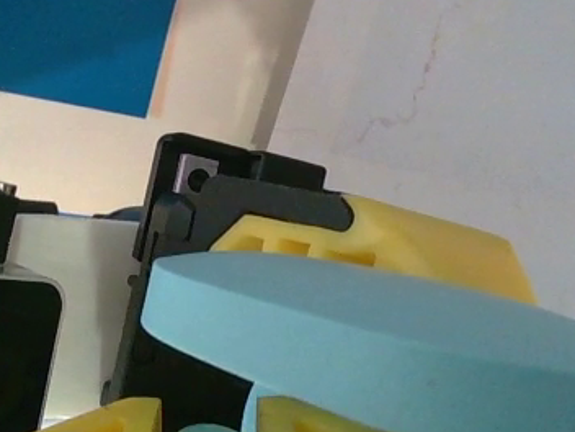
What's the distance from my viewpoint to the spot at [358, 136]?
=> About 58.4 cm.
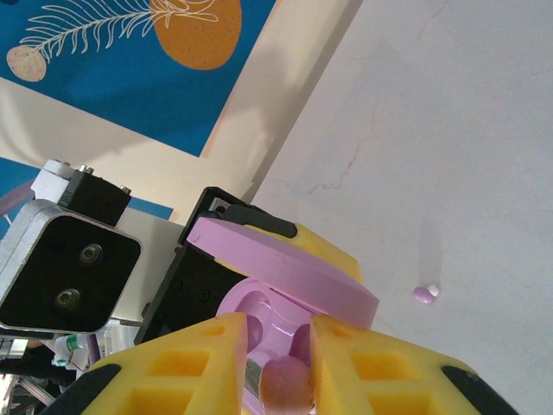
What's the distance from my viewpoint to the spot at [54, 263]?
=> About 11.3 cm.
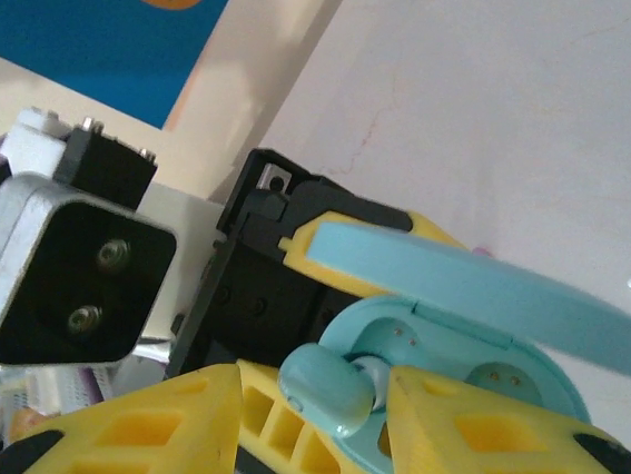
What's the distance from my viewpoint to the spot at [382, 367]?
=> About 9.9 cm.
